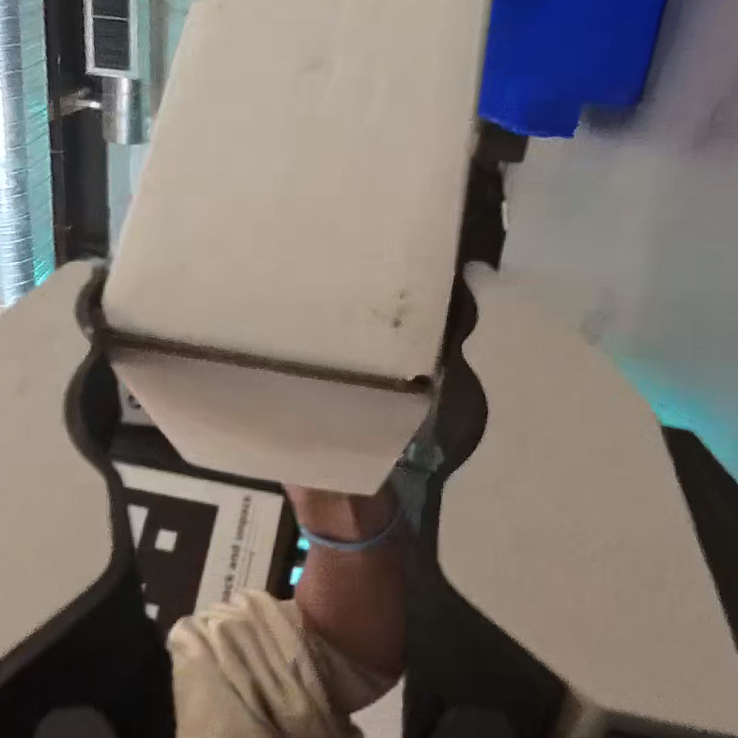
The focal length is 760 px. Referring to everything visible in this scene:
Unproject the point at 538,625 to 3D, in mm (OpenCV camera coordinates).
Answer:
(14, 22, 71)

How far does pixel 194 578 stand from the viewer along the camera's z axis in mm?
792

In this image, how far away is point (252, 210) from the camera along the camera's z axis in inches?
4.48

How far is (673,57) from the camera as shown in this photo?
31.8 cm

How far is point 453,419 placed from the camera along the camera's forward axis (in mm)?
108

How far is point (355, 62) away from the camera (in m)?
0.122

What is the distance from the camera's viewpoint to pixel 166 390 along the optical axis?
12.4cm

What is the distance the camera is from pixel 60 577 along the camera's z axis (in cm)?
6.9

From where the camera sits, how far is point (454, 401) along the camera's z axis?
106 millimetres

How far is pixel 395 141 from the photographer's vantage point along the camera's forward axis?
4.68 inches
